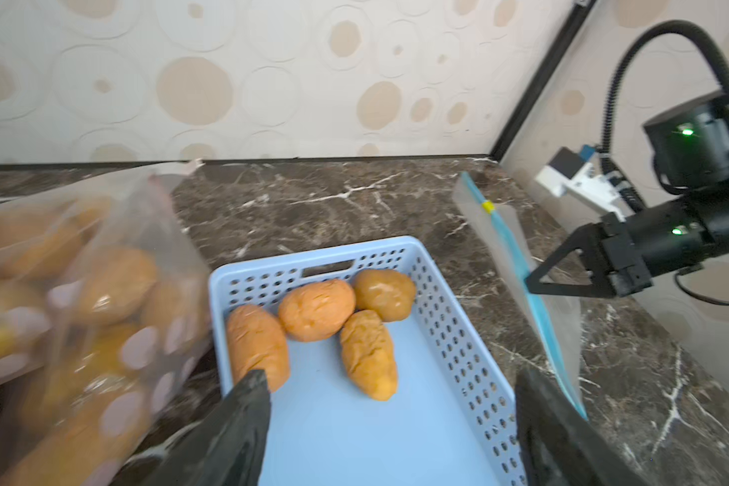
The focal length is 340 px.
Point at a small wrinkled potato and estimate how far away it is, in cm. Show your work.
Position in the image: (363, 338)
Opposite edges: (342, 360), (393, 352)
Apparent span = sqrt((393 - 342)**2 + (360 - 352)**2) = 52 px
Physical span ~ 5.5 cm
Distance = focal length * physical span / apparent span = 340 * 5.5 / 52 = 36.0 cm
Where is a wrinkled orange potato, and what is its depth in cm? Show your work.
Position in the image: (317, 306)
Opposite edges: (282, 322), (355, 299)
Apparent span = sqrt((355 - 282)**2 + (322 - 299)**2) = 77 px
Physical span ~ 8.1 cm
Distance = focal length * physical span / apparent span = 340 * 8.1 / 77 = 35.8 cm
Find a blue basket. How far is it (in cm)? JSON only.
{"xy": [430, 442], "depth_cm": 35.7}
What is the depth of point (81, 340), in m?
0.202
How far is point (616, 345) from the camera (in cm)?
56.1
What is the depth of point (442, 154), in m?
0.895
